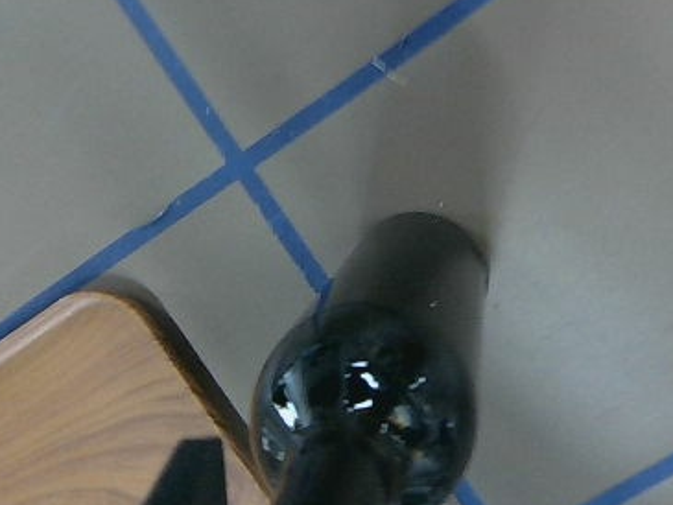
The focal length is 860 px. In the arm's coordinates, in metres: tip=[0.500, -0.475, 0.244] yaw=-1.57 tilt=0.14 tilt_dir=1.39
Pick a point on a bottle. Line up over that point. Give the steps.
Bottle: pixel (362, 430)
Going straight down, the gripper lands at: (515, 210)
Error right in the picture ≈ -0.039 m
Error up in the picture ≈ -0.031 m
Picture right, in the arm's axes = (cos(yaw), sin(yaw)) = (cos(-1.57), sin(-1.57)) = (0.001, -1.000)
Picture up, in the arm's axes = (-sin(yaw), cos(yaw)) = (1.000, 0.001)
Move = error right · picture right + error up · picture up = -0.039 · (0.001, -1.000) + (-0.031) · (1.000, 0.001) = (-0.031, 0.039) m
New position = tip + move = (0.500, -0.475) + (-0.031, 0.039) = (0.469, -0.436) m
Length of the move = √((-0.031)² + 0.039²) = 0.050 m
Lined up to begin with (within 0.02 m)? 0.050 ≥ 0.02, so no
